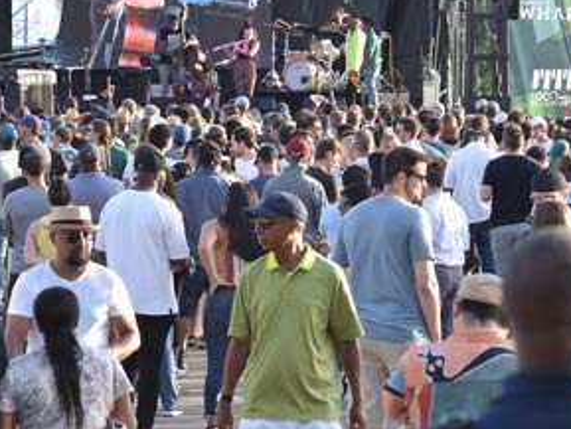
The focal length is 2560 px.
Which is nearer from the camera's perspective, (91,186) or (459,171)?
(91,186)

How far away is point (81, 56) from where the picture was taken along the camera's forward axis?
4158 cm

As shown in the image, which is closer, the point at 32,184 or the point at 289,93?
the point at 32,184

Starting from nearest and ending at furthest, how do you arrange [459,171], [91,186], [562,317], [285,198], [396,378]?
[562,317] → [396,378] → [285,198] → [91,186] → [459,171]

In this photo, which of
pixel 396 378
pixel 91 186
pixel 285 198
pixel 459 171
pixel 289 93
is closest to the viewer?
pixel 396 378

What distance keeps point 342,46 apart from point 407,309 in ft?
93.0

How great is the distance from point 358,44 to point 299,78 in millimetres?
984

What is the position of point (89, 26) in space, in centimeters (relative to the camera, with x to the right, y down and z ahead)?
(-317, -305, 4148)

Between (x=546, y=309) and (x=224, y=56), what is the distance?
1481 inches

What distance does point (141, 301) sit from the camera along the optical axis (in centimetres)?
1349

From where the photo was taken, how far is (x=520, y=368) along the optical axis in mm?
3976

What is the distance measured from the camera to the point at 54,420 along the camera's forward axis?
8.25m

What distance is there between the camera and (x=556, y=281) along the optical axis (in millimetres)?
3961

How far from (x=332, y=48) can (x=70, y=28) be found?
194 inches

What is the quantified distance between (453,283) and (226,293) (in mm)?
1328

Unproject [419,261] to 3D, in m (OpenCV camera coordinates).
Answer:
(0.58, 0.21, 11.18)

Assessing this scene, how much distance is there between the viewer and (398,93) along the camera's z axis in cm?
3653

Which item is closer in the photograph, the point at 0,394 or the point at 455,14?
the point at 0,394

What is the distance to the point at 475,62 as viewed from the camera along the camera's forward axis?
4003cm

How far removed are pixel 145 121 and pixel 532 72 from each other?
1502cm

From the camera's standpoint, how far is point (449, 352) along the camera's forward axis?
24.8 ft

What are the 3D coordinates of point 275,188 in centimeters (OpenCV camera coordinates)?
(-6, -14, 1446)

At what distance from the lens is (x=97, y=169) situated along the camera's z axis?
15071 millimetres
